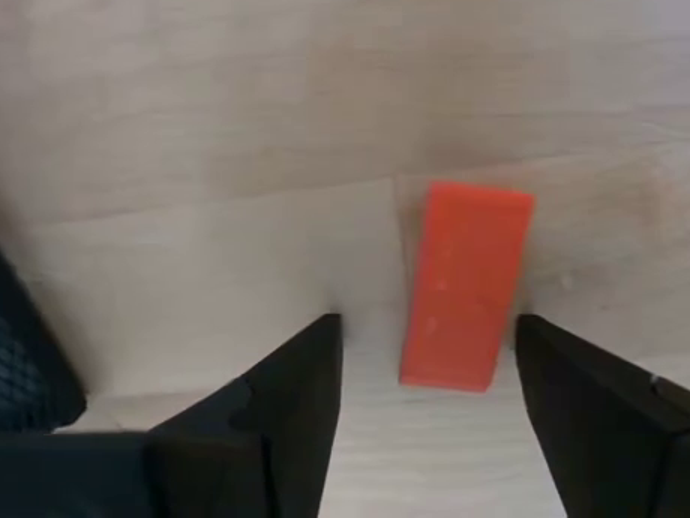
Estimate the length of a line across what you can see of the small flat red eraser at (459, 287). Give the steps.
True span ≈ 1.8 cm
Edges: (415, 280), (514, 296)
Apparent span = √((514 − 415)² + (296 − 280)²) = 100 px
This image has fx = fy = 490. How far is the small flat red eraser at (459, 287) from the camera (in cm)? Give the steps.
Depth = focal length × true span ÷ apparent span = 490 × 1.8 ÷ 100 = 8.8 cm
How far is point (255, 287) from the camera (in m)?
0.092
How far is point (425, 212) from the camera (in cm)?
8.5
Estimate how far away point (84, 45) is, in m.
0.077
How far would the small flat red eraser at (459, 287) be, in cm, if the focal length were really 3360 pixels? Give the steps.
Depth = focal length × true span ÷ apparent span = 3360 × 1.8 ÷ 100 = 60.5 cm
